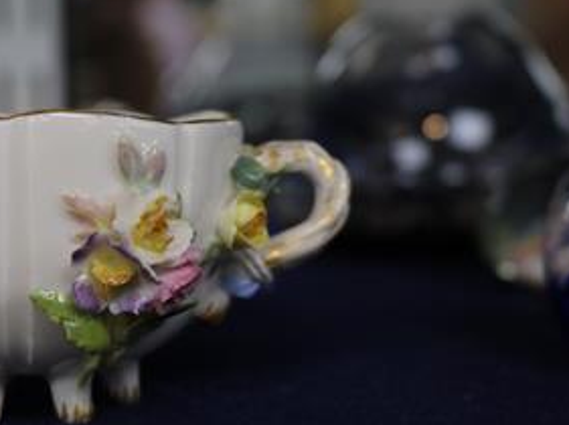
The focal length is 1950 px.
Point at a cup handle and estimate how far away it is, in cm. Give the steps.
Pixel: (320, 207)
Edges: (304, 256), (308, 142)
Span in pixels = √((308 - 304)² + (256 - 142)²) = 114 px
Physical span ≈ 2.1 cm
Depth = focal length · physical span / span in pixels = 1950 · 2.1 / 114 = 35.9 cm
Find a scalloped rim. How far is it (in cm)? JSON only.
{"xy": [35, 112], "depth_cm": 33.7}
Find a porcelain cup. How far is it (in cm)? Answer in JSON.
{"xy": [49, 235], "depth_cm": 33.6}
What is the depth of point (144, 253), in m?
0.335
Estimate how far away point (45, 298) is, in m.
0.337
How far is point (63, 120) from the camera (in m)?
0.335
